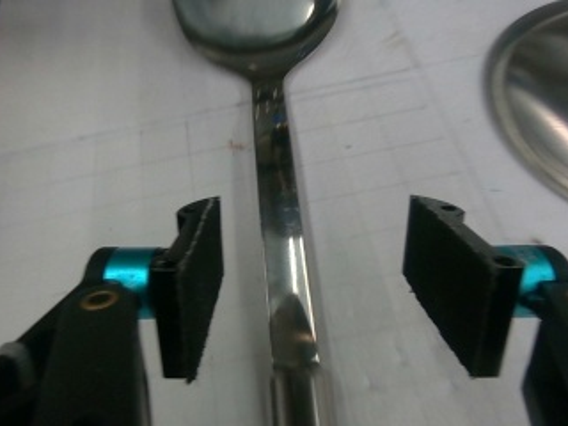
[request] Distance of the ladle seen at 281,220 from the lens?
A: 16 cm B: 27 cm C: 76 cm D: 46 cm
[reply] A: 16 cm
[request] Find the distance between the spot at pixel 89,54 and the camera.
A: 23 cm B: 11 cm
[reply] A: 23 cm
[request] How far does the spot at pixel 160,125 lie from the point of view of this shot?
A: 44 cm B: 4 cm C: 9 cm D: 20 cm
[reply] D: 20 cm
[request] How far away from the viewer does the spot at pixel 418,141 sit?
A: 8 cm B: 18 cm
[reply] B: 18 cm
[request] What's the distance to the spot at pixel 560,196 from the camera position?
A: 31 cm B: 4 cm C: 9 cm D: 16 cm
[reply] D: 16 cm
